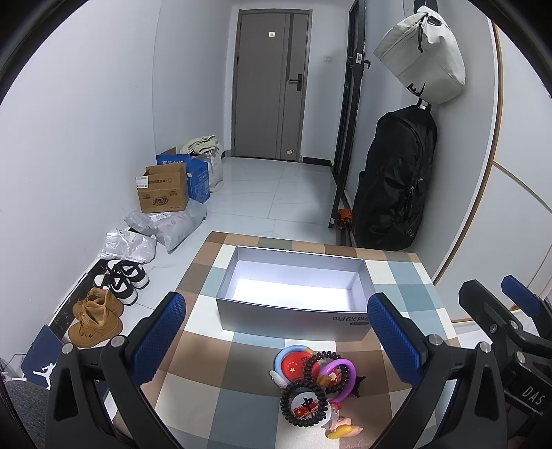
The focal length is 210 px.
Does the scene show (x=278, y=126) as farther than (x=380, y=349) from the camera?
Yes

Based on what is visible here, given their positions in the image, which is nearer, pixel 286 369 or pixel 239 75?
pixel 286 369

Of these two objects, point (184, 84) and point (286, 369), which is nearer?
point (286, 369)

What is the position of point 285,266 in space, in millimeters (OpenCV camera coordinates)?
(15, 43, 294)

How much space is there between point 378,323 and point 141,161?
4.232 feet

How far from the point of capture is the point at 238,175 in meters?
1.896

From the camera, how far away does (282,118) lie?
7.071 ft

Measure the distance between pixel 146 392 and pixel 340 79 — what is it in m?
2.635

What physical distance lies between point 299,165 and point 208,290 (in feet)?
7.305

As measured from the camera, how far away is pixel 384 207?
511 mm

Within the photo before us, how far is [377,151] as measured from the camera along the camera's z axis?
0.529 metres

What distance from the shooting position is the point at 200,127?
1.646m

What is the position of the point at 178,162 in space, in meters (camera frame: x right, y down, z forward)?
(-0.581, -0.436, 1.133)

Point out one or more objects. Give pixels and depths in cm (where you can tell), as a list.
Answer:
- empty box (293, 304)
- grey door (273, 83): 192.2 cm
- pale bag (421, 59)
- black backpack (393, 180): 45.8 cm
- checked bench (242, 411): 15.5 cm

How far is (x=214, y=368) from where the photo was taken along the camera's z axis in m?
0.193

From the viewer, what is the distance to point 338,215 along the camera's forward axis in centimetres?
124.0

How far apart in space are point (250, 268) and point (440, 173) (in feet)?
1.710

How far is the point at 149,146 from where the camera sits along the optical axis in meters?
1.021
